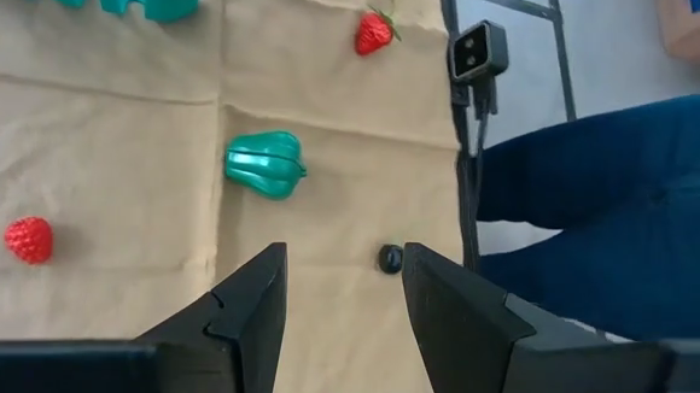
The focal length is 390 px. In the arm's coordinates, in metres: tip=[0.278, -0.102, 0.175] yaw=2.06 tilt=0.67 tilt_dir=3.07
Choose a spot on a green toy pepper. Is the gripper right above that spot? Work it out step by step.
Green toy pepper: pixel (263, 163)
Going straight down, the gripper lands at: (229, 272)
Gap right in the image ≈ 0.016 m
Gap up in the image ≈ 0.074 m
Image right, in the arm's axes = (cos(yaw), sin(yaw)) = (cos(2.06), sin(2.06)) = (-0.470, 0.883)
Image up, in the arm's axes = (-sin(yaw), cos(yaw)) = (-0.883, -0.470)
Move = gap right × image right + gap up × image up = 0.016 × (-0.470, 0.883) + 0.074 × (-0.883, -0.470) = (-0.073, -0.021) m
New position = tip + move = (0.278, -0.102) + (-0.073, -0.021) = (0.205, -0.123) m
Length of the move = √((-0.073)² + (-0.021)²) = 0.076 m
Lined up (within 0.02 m)? 0.076 ≥ 0.02, so no
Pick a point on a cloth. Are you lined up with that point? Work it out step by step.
Cloth: pixel (92, 103)
Going straight down, the gripper lands at: (229, 272)
Gap right in the image ≈ -0.097 m
Gap up in the image ≈ 0.112 m
Image right, in the arm's axes = (cos(yaw), sin(yaw)) = (cos(2.06), sin(2.06)) = (-0.470, 0.883)
Image up, in the arm's axes = (-sin(yaw), cos(yaw)) = (-0.883, -0.470)
Move = gap right × image right + gap up × image up = -0.097 × (-0.470, 0.883) + 0.112 × (-0.883, -0.470) = (-0.053, -0.138) m
New position = tip + move = (0.278, -0.102) + (-0.053, -0.138) = (0.225, -0.240) m
Length of the move = √((-0.053)² + (-0.138)²) = 0.148 m
Lined up (within 0.02 m)? 0.148 ≥ 0.02, so no
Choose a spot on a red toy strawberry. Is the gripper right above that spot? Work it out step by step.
Red toy strawberry: pixel (28, 233)
Going straight down, the gripper lands at: (229, 272)
Gap right in the image ≈ -0.118 m
Gap up in the image ≈ 0.021 m
Image right, in the arm's axes = (cos(yaw), sin(yaw)) = (cos(2.06), sin(2.06)) = (-0.470, 0.883)
Image up, in the arm's axes = (-sin(yaw), cos(yaw)) = (-0.883, -0.470)
Move = gap right × image right + gap up × image up = -0.118 × (-0.470, 0.883) + 0.021 × (-0.883, -0.470) = (0.037, -0.114) m
New position = tip + move = (0.278, -0.102) + (0.037, -0.114) = (0.315, -0.216) m
Length of the move = √(0.037² + (-0.114)²) = 0.120 m
Lined up (within 0.02 m)? 0.120 ≥ 0.02, so no
